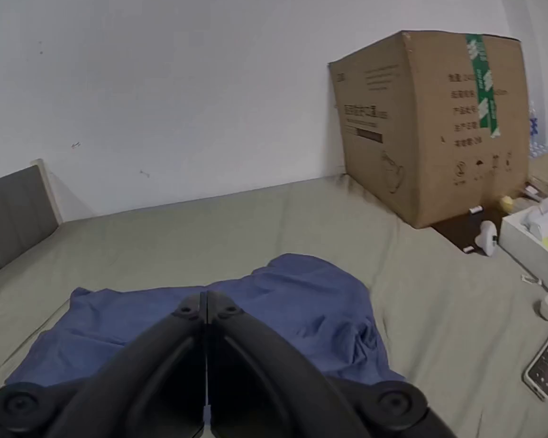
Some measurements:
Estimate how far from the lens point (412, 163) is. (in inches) 25.9 in.
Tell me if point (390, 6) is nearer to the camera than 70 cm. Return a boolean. False
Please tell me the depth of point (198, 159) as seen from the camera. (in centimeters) 114.3 cm.
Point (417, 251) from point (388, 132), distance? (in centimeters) 35.8 cm.
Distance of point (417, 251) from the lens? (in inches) 23.5 in.
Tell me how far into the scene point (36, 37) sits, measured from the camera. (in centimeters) 75.7 cm.
